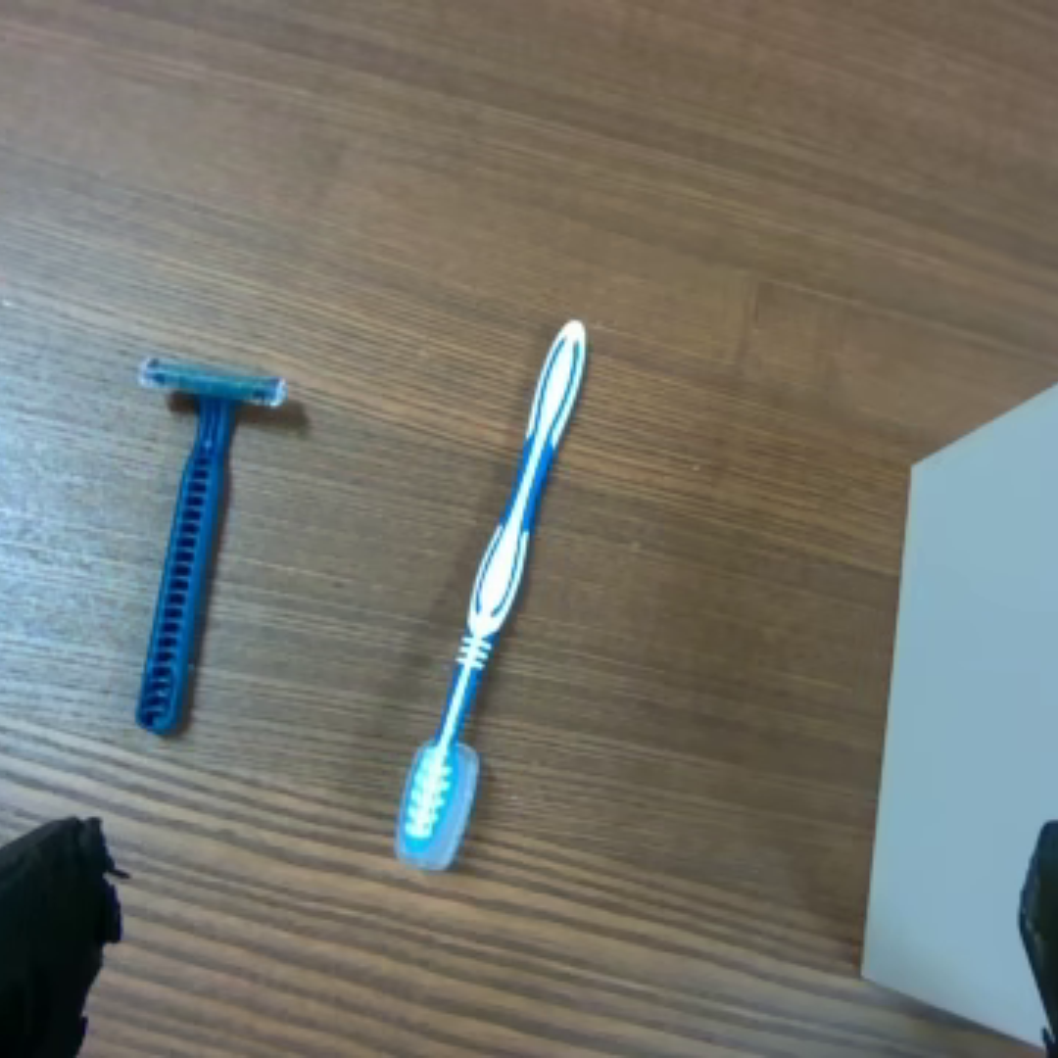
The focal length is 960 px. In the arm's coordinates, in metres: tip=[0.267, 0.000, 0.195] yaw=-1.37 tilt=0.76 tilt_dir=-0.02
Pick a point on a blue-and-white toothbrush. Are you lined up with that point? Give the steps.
Blue-and-white toothbrush: at (442, 780)
Spot straight below the gripper: (427, 824)
Offset right in the image ≈ 0.004 m
Offset up in the image ≈ 0.013 m
Image right, in the arm's axes = (cos(yaw), sin(yaw)) = (cos(-1.37), sin(-1.37)) = (0.199, -0.980)
Image up, in the arm's axes = (-sin(yaw), cos(yaw)) = (0.980, 0.199)
Move = offset right × image right + offset up × image up = 0.004 × (0.199, -0.980) + 0.013 × (0.980, 0.199) = (0.014, -0.001) m
Goal = tip + move = (0.267, 0.000) + (0.014, -0.001) = (0.281, -0.001) m
Length of the move = √(0.014² + (-0.001)²) = 0.014 m
Lined up (within 0.02 m)? 0.014 < 0.02, so yes
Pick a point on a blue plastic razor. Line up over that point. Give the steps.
Blue plastic razor: at (227, 392)
Spot straight below the gripper: (427, 824)
Offset right in the image ≈ -0.069 m
Offset up in the image ≈ 0.127 m
Image right, in the arm's axes = (cos(yaw), sin(yaw)) = (cos(-1.37), sin(-1.37)) = (0.199, -0.980)
Image up, in the arm's axes = (-sin(yaw), cos(yaw)) = (0.980, 0.199)
Move = offset right × image right + offset up × image up = -0.069 × (0.199, -0.980) + 0.127 × (0.980, 0.199) = (0.111, 0.093) m
Goal = tip + move = (0.267, 0.000) + (0.111, 0.093) = (0.378, 0.093) m
Length of the move = √(0.111² + 0.093²) = 0.145 m
Lined up to begin with (within 0.02 m)? 0.145 ≥ 0.02, so no
